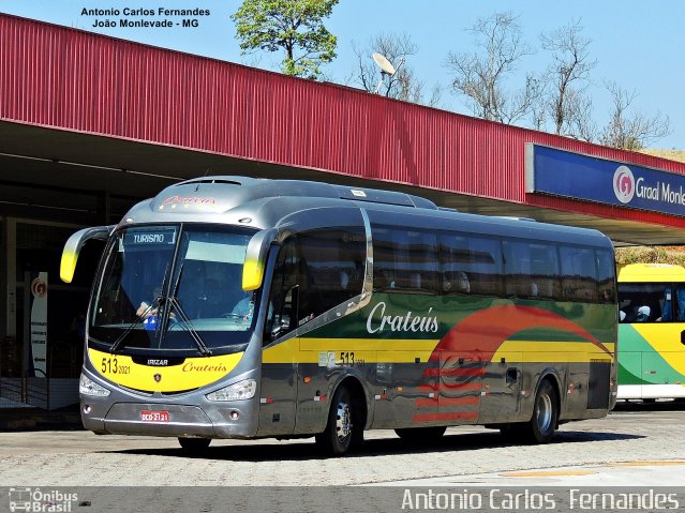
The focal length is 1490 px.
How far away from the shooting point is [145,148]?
85.3ft

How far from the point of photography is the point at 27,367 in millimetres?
34815

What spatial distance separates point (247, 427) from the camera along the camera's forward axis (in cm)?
1656

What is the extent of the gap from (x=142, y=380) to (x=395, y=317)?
3.89 metres

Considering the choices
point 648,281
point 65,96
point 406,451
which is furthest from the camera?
point 648,281

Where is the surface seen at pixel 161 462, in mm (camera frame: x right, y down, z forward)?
(-2003, 2276, 16469)

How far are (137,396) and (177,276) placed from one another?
1436 mm

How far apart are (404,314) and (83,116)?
23.9ft

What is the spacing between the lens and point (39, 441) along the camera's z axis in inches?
852

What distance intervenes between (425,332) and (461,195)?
1422 cm

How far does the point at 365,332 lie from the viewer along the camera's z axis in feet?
61.6

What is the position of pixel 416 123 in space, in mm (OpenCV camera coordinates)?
(1591, -2859, 32031)

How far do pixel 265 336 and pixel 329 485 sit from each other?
343cm

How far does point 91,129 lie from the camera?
78.8 ft

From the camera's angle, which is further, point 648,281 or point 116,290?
point 648,281

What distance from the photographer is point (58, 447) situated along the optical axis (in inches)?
791

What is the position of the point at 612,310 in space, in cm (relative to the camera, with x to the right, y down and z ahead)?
(453, 90, 2497)

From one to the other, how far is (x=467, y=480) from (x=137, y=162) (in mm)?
15213

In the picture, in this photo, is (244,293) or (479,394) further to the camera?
(479,394)

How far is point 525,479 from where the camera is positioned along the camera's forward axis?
48.6 ft

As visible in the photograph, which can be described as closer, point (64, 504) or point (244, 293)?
point (64, 504)

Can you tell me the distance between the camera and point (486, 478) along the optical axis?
1502 centimetres

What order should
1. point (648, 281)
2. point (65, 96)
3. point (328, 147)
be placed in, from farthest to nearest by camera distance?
point (648, 281) → point (328, 147) → point (65, 96)
